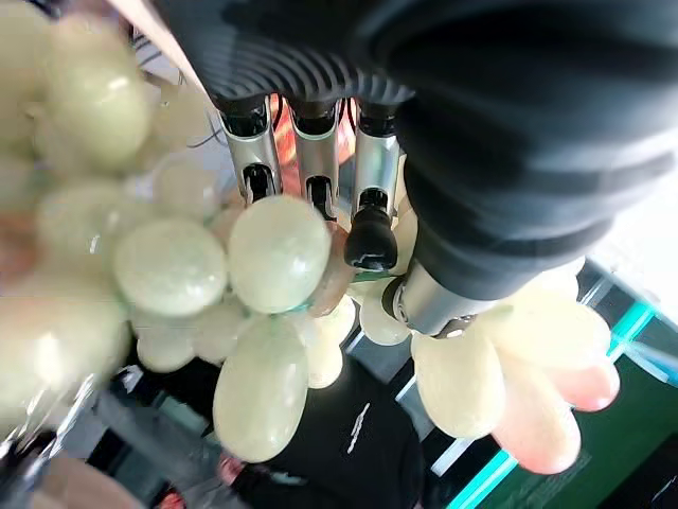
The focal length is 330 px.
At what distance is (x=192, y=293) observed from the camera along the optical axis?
0.103 m

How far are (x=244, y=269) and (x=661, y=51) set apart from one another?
0.304 feet

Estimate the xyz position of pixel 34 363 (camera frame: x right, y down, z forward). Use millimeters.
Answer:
(-84, 24, 90)

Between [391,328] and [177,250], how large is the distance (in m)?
0.080

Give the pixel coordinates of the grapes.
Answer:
(278, 251)

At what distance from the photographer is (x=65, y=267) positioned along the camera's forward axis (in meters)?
0.108

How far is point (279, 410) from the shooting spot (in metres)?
0.103

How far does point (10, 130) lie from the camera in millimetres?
122

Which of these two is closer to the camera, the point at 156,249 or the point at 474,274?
the point at 474,274

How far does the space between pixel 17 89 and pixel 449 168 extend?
166 millimetres

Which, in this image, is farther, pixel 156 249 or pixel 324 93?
pixel 156 249

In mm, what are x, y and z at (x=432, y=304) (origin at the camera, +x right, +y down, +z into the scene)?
(23, 8, 88)

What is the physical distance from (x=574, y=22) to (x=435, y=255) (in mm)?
44

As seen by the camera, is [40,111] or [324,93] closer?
[324,93]

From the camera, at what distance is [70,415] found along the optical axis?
4.06 inches

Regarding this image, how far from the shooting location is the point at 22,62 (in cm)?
12.3

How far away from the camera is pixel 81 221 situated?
11.4 centimetres

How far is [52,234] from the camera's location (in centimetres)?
11.2
